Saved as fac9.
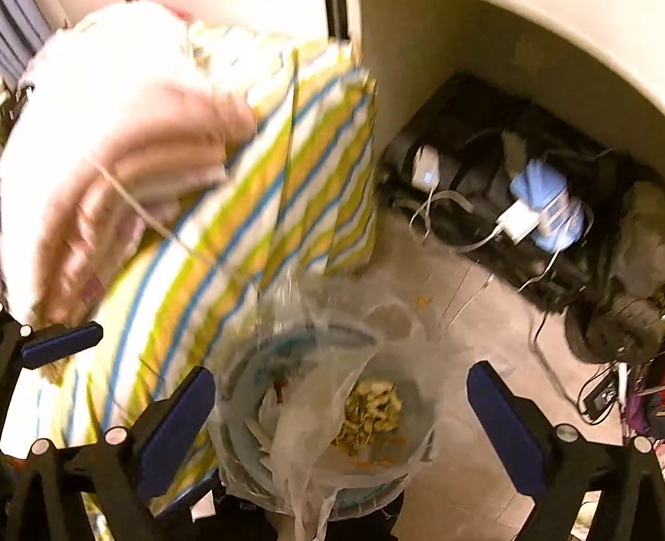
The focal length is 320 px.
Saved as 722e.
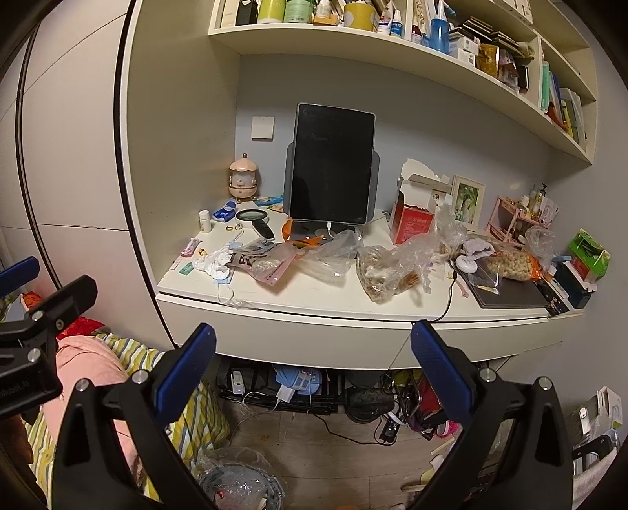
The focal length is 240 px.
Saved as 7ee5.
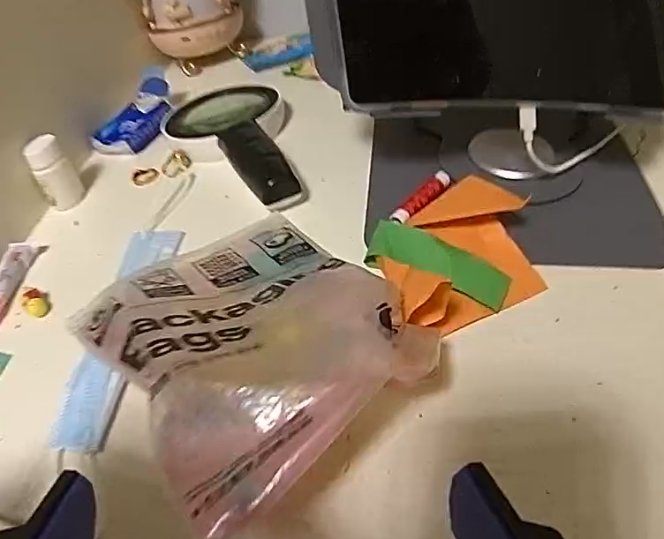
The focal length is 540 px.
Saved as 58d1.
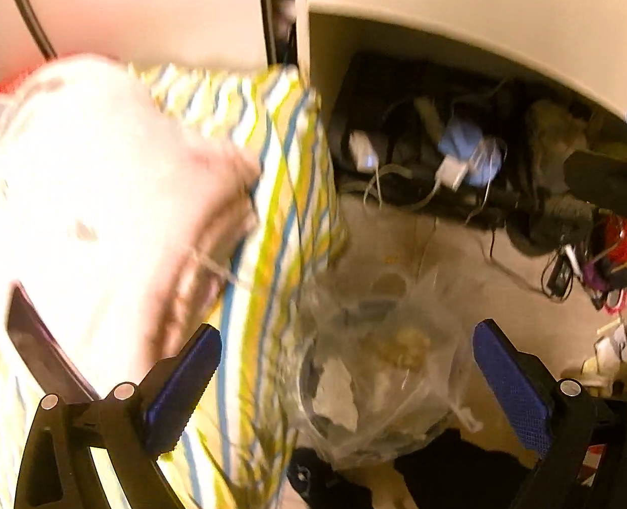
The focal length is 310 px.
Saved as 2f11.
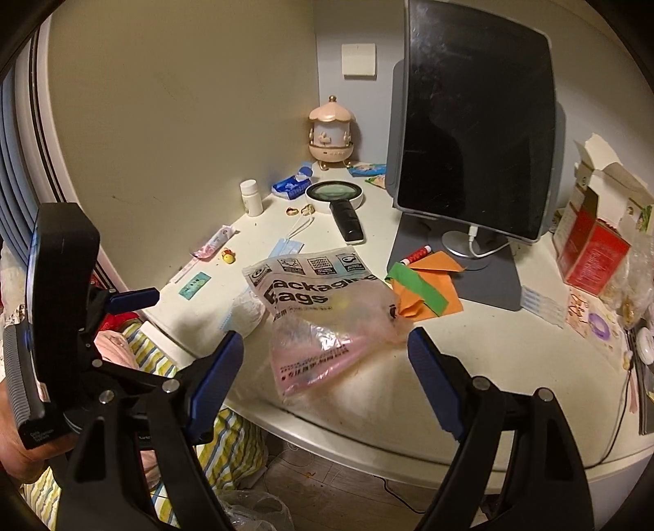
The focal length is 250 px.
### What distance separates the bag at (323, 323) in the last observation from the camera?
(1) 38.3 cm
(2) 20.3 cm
2

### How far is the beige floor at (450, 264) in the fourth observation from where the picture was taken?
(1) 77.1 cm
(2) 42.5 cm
1

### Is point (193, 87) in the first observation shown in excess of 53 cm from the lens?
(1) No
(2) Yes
1

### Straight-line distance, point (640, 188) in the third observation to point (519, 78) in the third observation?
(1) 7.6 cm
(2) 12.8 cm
2

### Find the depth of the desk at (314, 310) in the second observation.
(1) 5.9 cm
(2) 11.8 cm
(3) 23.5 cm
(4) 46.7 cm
4

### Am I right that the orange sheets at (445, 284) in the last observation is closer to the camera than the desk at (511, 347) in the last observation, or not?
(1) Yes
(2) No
2

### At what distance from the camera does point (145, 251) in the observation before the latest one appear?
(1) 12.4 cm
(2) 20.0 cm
2

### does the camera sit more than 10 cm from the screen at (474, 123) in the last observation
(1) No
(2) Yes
2

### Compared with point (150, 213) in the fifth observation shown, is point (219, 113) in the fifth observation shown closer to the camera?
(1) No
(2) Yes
1

